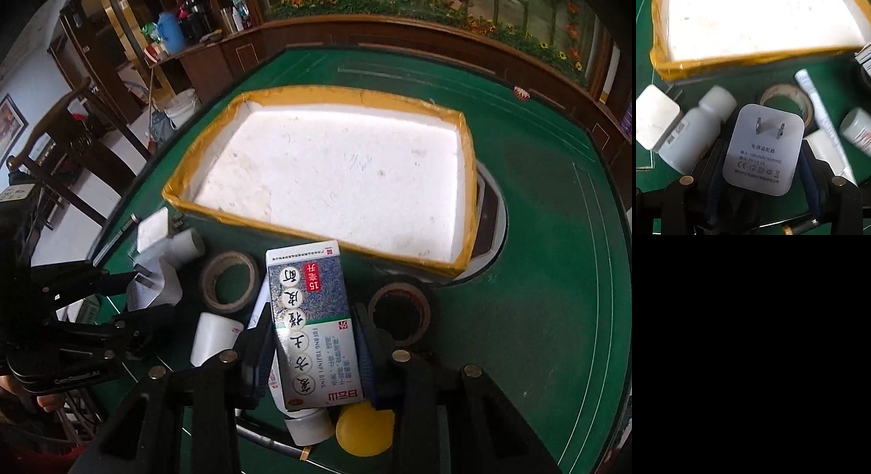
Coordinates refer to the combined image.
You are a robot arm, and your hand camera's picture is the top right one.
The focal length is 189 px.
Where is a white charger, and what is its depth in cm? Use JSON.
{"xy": [651, 116], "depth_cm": 14.0}
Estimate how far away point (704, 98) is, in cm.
15.3
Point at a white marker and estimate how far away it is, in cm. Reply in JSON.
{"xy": [820, 113], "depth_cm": 17.9}
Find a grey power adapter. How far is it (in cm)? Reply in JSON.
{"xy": [764, 147], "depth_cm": 9.5}
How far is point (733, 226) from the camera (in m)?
0.114
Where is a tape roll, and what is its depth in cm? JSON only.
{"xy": [788, 94], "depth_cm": 18.8}
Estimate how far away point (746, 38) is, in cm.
21.4
